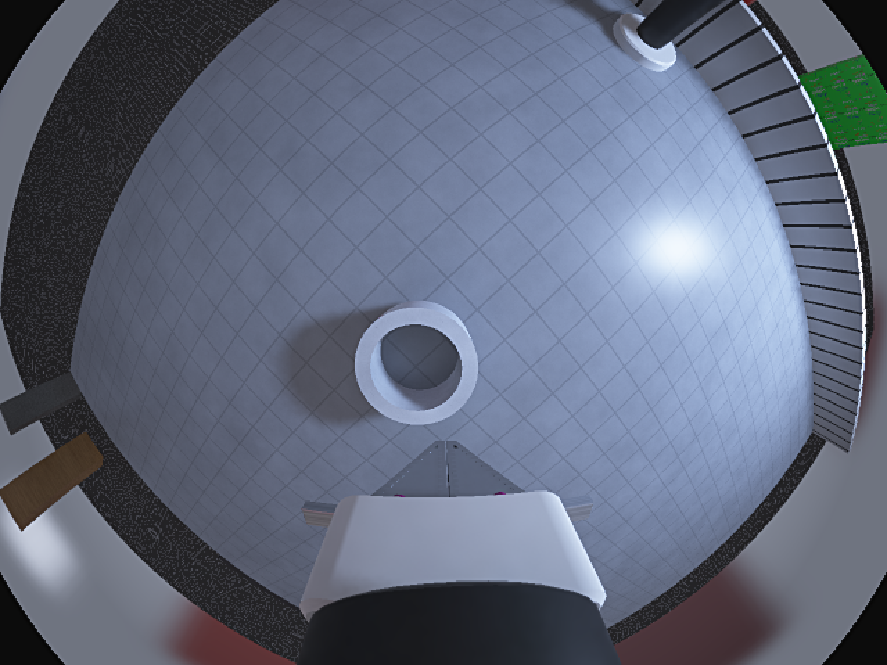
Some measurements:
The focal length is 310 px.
Give the two-axis move, ignoring depth, that centers the gripper on the spot at pixel (405, 86).
(A) right by 0.037 m, then up by 0.280 m
(B) right by 0.037 m, then down by 0.280 m
(C) left by 0.037 m, then up by 0.280 m
(D) left by 0.037 m, then down by 0.280 m
(C) left by 0.037 m, then up by 0.280 m
Compute the lateral displacement of the roll of tape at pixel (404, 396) from the center of the fingertips.
(A) right by 0.036 m
(B) left by 0.036 m
(B) left by 0.036 m
Report the horizontal and vertical correction that brings the gripper in line with the spot at pixel (581, 256).
(A) right by 0.138 m, then up by 0.105 m
(B) right by 0.138 m, then down by 0.105 m
(C) left by 0.138 m, then down by 0.105 m
(D) left by 0.138 m, then up by 0.105 m
(A) right by 0.138 m, then up by 0.105 m
Where's the spot at pixel (283, 363) relative to the claw, left or right?
(A) right
(B) left
(B) left
Would the roll of tape remain out ahead of the end effector after it moves 0.1 m forward?
(A) No
(B) Yes
(B) Yes
Give the along-axis distance from the fingertip plane to the spot at pixel (405, 86).
(A) 0.086 m
(B) 0.147 m
(C) 0.050 m
(D) 0.252 m
(B) 0.147 m
Depth to the spot at pixel (581, 256), please.
(A) 0.463 m
(B) 0.284 m
(C) 0.174 m
(D) 0.755 m
(B) 0.284 m
